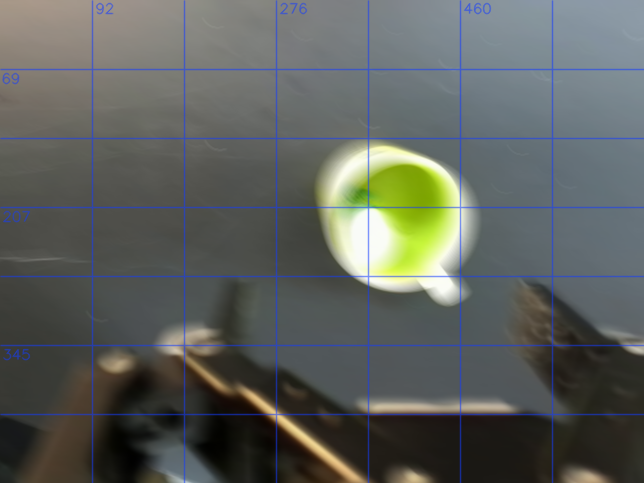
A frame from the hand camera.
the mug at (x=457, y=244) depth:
313 mm
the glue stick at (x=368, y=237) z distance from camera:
285 mm
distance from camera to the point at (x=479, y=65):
377 mm
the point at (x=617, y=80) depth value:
386 mm
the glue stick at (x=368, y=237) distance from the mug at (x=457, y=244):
64 mm
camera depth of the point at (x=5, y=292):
405 mm
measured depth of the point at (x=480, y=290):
428 mm
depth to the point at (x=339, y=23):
363 mm
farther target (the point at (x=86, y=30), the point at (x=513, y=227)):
The point at (x=513, y=227)
